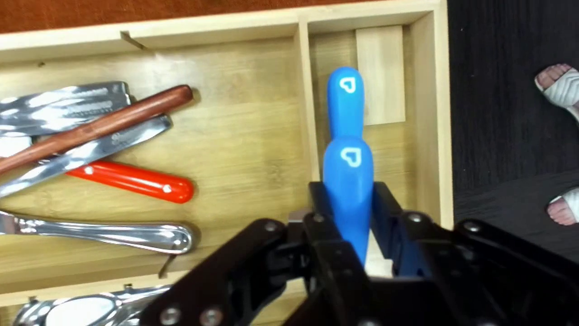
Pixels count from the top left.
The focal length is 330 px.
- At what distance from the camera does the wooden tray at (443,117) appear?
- 205mm or so.
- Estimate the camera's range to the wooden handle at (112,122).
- Around 215mm.
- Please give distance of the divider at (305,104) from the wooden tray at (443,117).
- Around 86mm.
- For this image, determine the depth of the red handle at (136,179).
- I'd say 230mm.
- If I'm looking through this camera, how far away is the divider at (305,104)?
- Depth: 205mm.
